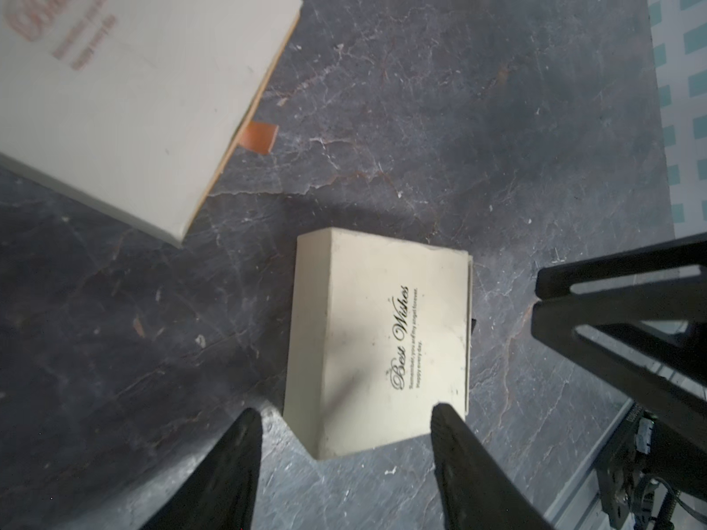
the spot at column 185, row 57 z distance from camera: 0.085 m.
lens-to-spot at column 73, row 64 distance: 0.071 m.
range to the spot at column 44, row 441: 0.092 m.
